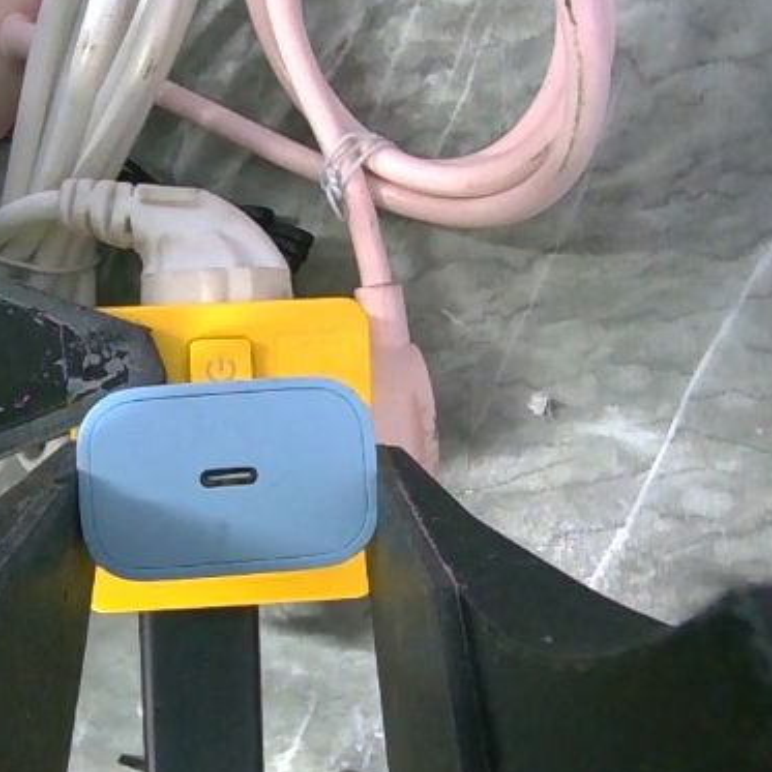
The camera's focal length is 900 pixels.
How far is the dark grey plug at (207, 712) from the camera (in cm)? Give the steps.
Actual size ≈ 2.5 cm
Endpoints: (144, 714), (262, 711)
Size in the image = sqrt((262 - 144)^2 + (714 - 711)^2) = 118 px
Distance from the camera = focal length * actual size / size in the image = 900 * 2.5 / 118 = 19.1 cm
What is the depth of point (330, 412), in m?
0.129
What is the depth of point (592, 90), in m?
0.156
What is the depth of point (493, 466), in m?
0.218
